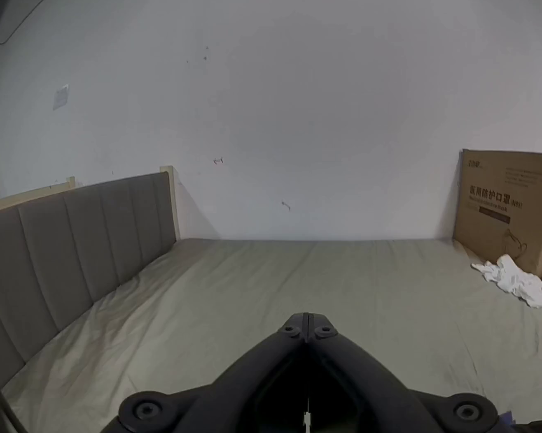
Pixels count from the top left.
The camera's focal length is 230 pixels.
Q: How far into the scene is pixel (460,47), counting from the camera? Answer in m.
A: ~0.745 m
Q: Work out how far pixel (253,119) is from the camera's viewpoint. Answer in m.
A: ~1.054 m
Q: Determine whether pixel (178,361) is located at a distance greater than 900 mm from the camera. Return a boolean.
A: False
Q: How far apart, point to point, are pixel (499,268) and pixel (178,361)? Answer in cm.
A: ~106.7 cm
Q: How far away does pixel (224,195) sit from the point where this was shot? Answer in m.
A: ~1.167 m
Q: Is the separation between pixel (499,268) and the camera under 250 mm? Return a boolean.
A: False
